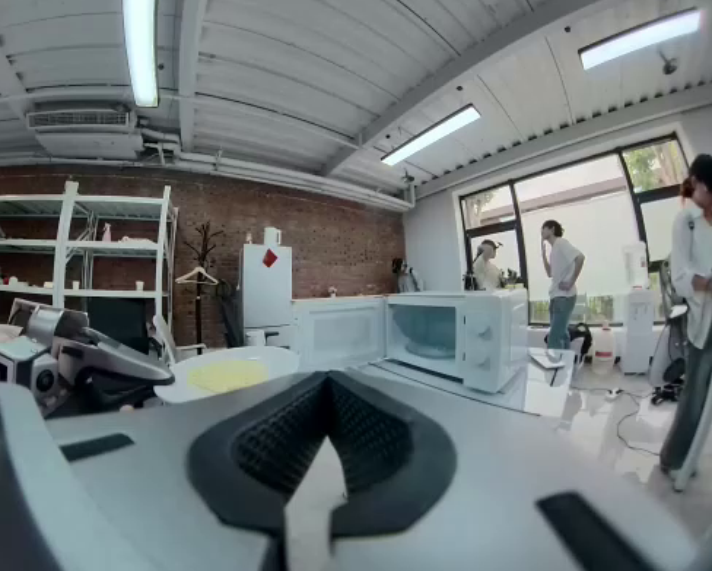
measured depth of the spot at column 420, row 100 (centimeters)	134.2
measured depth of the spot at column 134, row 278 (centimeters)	147.0
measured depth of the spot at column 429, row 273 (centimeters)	328.0
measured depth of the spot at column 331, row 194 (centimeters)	276.7
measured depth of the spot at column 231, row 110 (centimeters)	139.9
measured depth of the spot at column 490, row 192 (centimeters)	263.5
